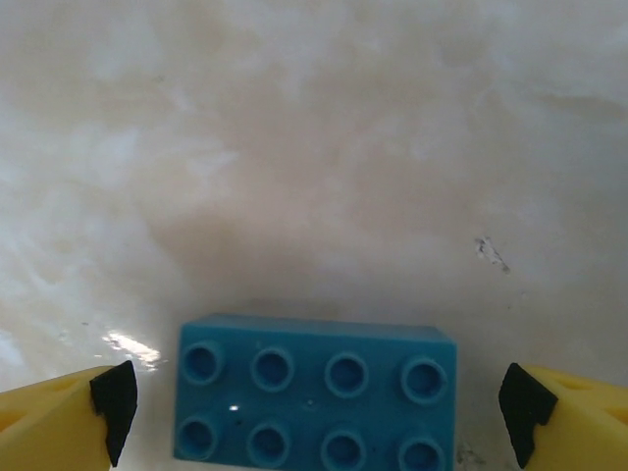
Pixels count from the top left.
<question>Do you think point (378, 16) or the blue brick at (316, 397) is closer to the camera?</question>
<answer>the blue brick at (316, 397)</answer>
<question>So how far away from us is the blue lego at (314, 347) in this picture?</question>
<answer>approximately 8.5 cm</answer>
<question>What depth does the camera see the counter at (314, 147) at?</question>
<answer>approximately 10.9 cm</answer>
